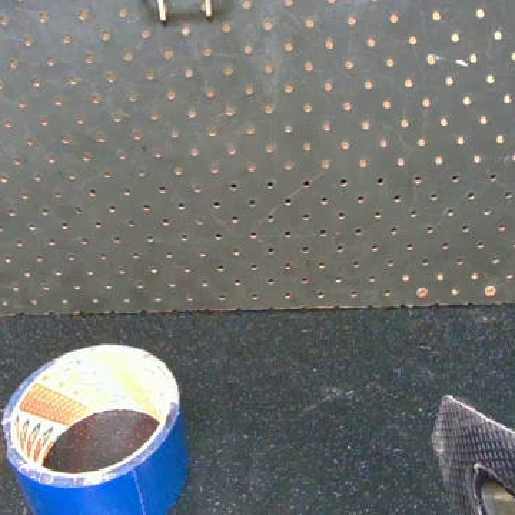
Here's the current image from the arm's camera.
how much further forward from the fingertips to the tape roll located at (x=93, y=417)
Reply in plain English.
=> About 0.137 meters, forward only.
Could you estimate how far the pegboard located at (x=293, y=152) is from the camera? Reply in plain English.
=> The depth is 0.316 meters.
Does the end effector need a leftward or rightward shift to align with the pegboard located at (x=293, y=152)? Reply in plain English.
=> It's right for the pegboard located at (x=293, y=152).
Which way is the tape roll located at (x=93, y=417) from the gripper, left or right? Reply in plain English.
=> The answer is left.
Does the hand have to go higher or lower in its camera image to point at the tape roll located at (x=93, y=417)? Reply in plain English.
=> Down, in the image.
